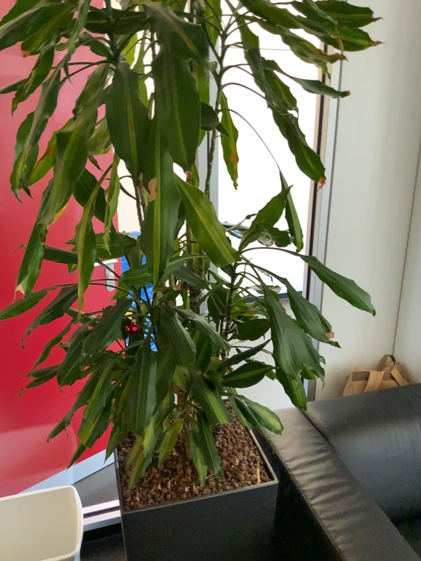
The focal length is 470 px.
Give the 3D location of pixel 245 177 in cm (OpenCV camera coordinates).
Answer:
(31, -84, 402)

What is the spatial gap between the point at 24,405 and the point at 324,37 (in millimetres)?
1804

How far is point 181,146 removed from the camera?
63 cm

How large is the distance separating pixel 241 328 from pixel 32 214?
3.46 ft

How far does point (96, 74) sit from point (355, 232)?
1281mm

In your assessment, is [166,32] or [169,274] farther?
[169,274]

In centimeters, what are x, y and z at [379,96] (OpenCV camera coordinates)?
(61, -64, 167)

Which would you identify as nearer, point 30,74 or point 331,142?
point 30,74

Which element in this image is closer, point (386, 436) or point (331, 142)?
point (386, 436)

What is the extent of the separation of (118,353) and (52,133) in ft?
1.67

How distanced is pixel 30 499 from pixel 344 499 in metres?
1.14

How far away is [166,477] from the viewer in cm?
117

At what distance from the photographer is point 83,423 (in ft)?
3.31

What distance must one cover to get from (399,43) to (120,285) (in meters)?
1.38

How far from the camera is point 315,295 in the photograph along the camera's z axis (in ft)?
6.15

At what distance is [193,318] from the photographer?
1.03 metres

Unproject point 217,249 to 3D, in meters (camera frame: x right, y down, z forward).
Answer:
(0.01, -0.04, 0.84)

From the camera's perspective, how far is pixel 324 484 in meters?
1.28

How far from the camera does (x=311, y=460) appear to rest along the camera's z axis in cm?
135

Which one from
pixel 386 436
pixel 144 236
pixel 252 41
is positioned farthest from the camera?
pixel 386 436

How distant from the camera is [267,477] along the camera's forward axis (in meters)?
1.24

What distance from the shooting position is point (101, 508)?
1872 millimetres

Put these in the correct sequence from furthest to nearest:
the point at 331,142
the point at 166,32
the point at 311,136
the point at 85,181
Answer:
the point at 311,136, the point at 331,142, the point at 85,181, the point at 166,32
